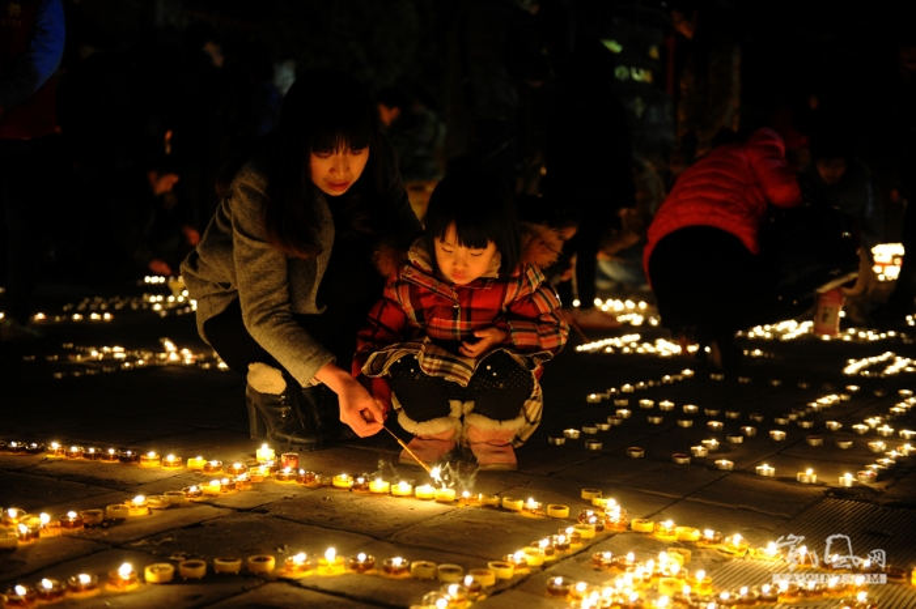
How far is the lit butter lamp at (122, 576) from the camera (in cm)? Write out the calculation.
Endpoints: (105, 583), (140, 583)
Real size: about 8.3 cm
Apparent size = 140 - 105 = 35 px
Focal length: about 1140 px
Depth = focal length * real size / apparent size = 1140 * 8.3 / 35 = 270.3 cm
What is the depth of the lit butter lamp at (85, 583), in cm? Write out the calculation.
Endpoints: (67, 589), (99, 589)
Real size: about 7.6 cm
Apparent size = 99 - 67 = 32 px
Depth = focal length * real size / apparent size = 1140 * 7.6 / 32 = 270.8 cm
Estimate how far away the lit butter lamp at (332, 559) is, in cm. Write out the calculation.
Endpoints: (317, 563), (344, 563)
Real size: about 7.0 cm
Apparent size = 344 - 317 = 27 px
Depth = focal length * real size / apparent size = 1140 * 7.0 / 27 = 295.6 cm
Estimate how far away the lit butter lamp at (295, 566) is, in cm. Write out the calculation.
Endpoints: (283, 567), (311, 567)
Real size: about 7.3 cm
Apparent size = 311 - 283 = 28 px
Depth = focal length * real size / apparent size = 1140 * 7.3 / 28 = 297.2 cm
